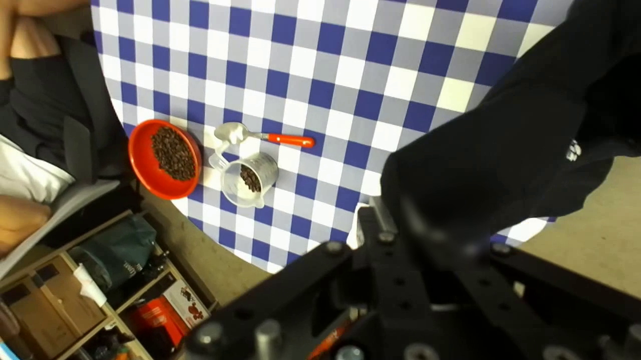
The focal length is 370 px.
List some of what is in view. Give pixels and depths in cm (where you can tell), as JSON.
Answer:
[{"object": "clear measuring cup", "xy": [264, 167]}, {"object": "floor", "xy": [605, 244], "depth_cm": 128.0}, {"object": "blue-and-white checkered round table", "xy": [350, 100], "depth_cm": 59.0}, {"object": "red-handled metal spoon", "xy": [281, 137], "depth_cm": 65.1}]

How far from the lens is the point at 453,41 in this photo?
0.511 metres

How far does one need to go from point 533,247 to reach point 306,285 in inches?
59.24

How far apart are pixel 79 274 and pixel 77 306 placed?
0.141 meters

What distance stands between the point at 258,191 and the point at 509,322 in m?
0.613

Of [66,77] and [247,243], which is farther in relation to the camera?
[66,77]

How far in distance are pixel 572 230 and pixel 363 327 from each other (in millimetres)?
1498

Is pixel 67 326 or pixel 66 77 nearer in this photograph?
pixel 66 77

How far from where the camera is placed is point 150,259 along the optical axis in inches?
78.23

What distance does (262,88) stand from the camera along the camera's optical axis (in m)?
0.633

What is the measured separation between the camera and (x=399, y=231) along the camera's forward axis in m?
0.134

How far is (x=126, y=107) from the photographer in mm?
759

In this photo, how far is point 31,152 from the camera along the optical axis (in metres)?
1.068

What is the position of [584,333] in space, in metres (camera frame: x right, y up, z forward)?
(0.071, -0.041, 0.100)

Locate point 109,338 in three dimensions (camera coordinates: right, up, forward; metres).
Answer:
(-1.012, -0.749, 1.750)

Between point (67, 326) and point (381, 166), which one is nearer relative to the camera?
point (381, 166)

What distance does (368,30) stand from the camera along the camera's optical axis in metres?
0.542

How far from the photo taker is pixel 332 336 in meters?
0.116
